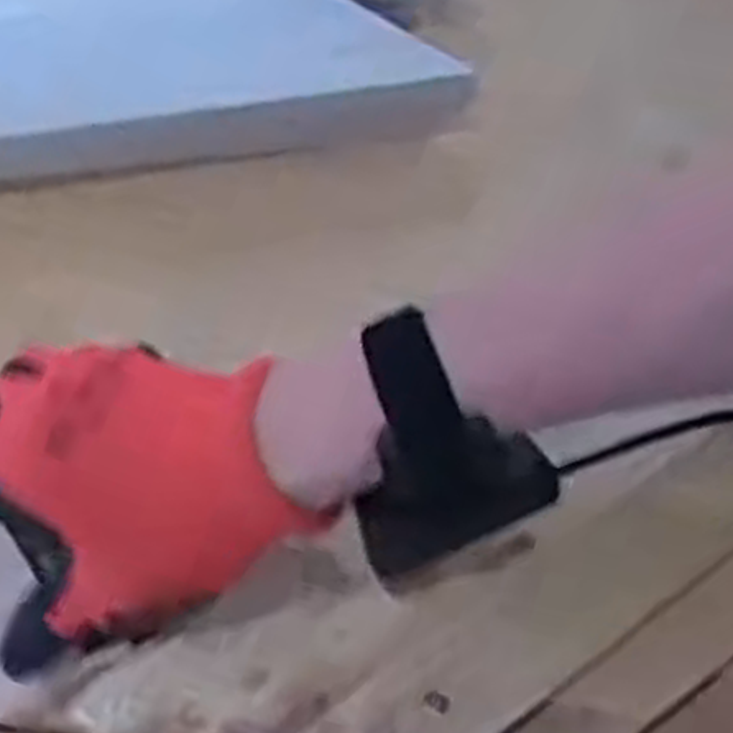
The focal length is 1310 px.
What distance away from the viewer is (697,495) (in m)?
0.49

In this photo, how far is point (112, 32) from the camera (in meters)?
0.55

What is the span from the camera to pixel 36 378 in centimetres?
46.7

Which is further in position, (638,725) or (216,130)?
(216,130)

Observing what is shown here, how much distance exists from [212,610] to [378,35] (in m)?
0.25

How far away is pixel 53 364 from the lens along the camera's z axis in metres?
0.46

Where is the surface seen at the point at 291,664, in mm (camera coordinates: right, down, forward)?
(-27, 106, 471)

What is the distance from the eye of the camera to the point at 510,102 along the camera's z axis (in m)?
0.61

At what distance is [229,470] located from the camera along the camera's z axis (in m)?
0.40

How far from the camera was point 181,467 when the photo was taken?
1.309 ft

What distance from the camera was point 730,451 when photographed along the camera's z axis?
1.596 feet

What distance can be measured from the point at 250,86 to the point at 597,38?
16.9 cm

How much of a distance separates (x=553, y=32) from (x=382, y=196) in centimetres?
11.7

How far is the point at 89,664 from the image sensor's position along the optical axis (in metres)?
0.47

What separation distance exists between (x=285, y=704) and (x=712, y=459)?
17.8 cm

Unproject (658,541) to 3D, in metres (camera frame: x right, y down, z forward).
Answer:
(0.106, 0.064, 0.484)

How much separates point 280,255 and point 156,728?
0.20 metres

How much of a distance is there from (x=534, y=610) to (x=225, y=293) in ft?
0.62

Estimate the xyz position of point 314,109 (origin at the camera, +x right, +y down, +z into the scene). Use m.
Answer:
(-0.022, -0.109, 0.552)
